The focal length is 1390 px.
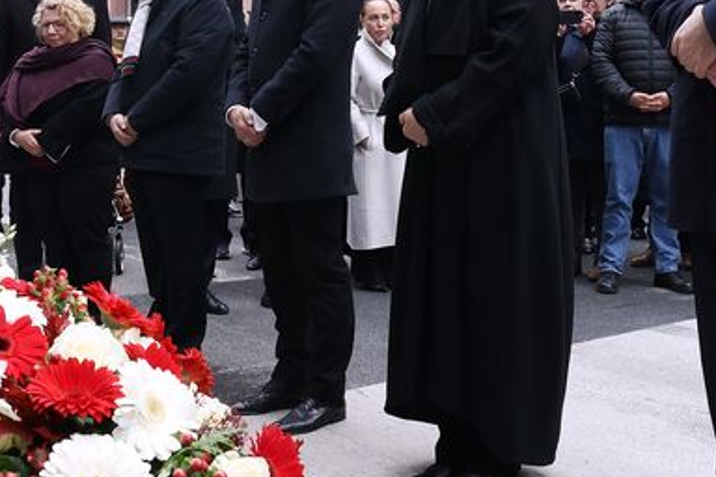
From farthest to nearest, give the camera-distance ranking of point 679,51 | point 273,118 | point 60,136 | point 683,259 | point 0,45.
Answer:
1. point 683,259
2. point 0,45
3. point 60,136
4. point 273,118
5. point 679,51

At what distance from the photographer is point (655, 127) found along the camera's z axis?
8990 mm

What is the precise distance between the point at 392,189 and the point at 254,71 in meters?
3.82

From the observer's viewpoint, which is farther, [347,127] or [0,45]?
[0,45]

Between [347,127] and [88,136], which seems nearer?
[347,127]

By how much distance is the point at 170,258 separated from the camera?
18.9ft

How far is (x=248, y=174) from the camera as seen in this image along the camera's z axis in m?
5.37

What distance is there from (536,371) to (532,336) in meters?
0.10

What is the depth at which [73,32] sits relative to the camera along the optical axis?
6699 millimetres

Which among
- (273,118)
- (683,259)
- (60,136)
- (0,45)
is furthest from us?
(683,259)

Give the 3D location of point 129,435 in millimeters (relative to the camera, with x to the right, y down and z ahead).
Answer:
(-282, 241, 1739)

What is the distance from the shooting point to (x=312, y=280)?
5.26 metres

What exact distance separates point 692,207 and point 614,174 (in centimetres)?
574

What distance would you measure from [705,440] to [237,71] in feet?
8.87

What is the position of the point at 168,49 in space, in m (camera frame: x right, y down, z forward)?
(-0.80, -0.80, 5.86)

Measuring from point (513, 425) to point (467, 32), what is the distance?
3.95 ft

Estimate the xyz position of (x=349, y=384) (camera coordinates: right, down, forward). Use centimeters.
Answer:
(-4, 62, 599)

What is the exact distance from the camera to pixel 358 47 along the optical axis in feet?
30.1

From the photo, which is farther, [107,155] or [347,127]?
[107,155]

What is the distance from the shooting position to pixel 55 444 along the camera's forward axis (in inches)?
67.3

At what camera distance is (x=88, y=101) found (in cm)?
640

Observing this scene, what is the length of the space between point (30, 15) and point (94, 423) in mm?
6276

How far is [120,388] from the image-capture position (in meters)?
1.80
